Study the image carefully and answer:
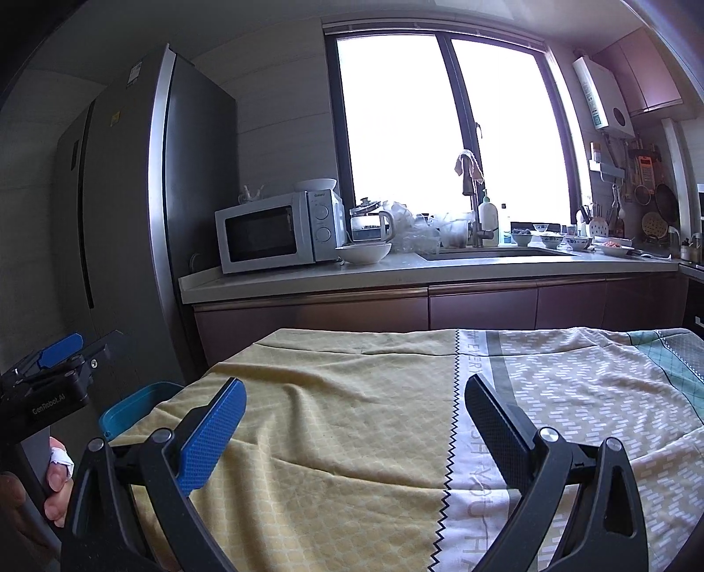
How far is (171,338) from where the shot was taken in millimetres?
704

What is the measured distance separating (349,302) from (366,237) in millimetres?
553

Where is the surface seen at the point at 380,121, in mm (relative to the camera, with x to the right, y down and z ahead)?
(138, -956, 1170)

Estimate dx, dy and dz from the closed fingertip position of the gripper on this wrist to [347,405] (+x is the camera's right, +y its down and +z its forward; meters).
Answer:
(-0.008, 0.080, 0.168)

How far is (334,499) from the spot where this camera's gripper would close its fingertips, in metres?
0.125

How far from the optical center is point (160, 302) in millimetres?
666

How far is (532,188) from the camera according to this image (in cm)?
118.8

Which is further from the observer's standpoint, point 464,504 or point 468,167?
point 468,167

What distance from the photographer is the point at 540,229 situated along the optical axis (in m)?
1.114

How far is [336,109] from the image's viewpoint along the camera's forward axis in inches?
44.24

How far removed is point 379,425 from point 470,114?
5.085 ft

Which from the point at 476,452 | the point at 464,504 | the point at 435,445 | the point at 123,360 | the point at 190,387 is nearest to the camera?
the point at 464,504

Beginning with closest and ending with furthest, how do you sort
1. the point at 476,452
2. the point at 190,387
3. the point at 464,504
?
the point at 464,504 → the point at 476,452 → the point at 190,387

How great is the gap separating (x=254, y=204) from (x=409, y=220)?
676mm

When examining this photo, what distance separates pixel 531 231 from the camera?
43.74 inches

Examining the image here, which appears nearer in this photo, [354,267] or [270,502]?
[270,502]

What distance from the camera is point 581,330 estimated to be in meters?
0.340

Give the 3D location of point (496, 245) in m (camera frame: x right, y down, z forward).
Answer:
(0.660, -0.277, 1.107)

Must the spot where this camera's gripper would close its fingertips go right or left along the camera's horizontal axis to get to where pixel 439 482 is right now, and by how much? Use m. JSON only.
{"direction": "right", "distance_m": 0.068}

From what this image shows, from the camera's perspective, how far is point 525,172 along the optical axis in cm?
116.9

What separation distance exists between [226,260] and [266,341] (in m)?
0.575

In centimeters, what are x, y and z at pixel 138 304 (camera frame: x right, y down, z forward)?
(-70.1, -0.3, 67.6)

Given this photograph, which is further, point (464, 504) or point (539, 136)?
point (539, 136)

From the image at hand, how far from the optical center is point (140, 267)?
2.106 feet

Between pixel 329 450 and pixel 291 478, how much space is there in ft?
0.154

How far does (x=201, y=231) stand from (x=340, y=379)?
86.0 centimetres

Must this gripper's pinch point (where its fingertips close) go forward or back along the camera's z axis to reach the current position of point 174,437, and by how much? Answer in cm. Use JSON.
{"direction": "back", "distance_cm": 6.3}
